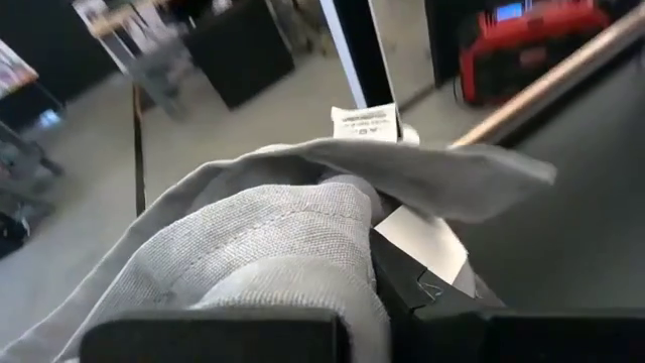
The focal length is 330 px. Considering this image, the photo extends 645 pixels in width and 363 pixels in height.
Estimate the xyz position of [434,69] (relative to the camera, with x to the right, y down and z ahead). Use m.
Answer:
(0.574, -0.605, 1.705)

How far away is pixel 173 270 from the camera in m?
0.085

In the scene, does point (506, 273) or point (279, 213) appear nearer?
point (279, 213)

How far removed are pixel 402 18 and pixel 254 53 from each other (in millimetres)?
1120

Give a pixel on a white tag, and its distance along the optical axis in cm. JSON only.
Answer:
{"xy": [365, 121], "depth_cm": 13.9}

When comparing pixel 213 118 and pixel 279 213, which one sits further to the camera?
pixel 213 118

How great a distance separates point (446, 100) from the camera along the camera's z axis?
166.9 cm

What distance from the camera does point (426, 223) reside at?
0.407ft

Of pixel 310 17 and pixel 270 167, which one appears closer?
pixel 270 167

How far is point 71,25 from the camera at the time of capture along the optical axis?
330.4cm

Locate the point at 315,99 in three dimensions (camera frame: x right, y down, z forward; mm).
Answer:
(-61, -555, 2129)

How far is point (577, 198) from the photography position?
0.275m

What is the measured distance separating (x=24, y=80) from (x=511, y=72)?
4.386m

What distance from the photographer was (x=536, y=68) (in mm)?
1352

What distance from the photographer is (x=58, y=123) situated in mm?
3770

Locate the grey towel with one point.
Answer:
[303, 293]

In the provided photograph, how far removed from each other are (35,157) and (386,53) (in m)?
3.056

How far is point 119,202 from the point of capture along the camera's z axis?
7.176 feet

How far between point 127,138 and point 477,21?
9.168 feet
